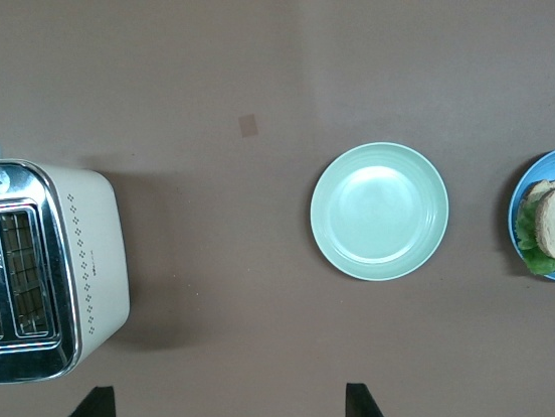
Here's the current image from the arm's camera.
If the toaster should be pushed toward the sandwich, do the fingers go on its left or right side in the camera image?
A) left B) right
A
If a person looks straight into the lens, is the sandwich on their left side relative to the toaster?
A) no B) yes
B
